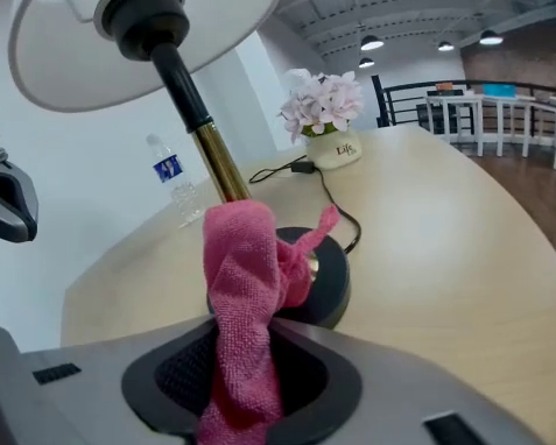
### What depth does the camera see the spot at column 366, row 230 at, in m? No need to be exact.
About 0.20 metres

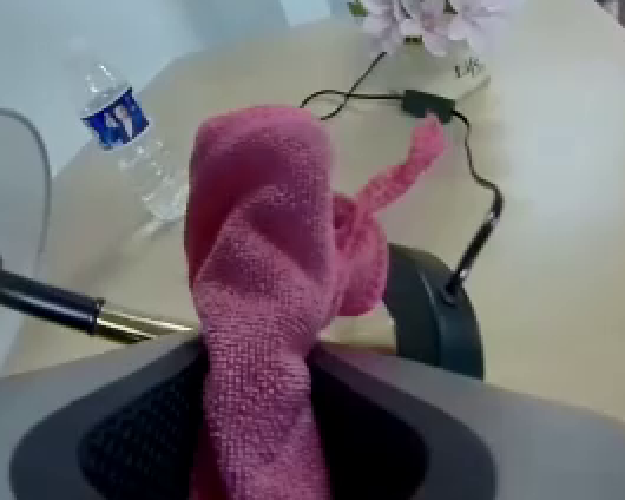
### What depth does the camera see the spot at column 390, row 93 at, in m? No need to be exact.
About 0.44 metres

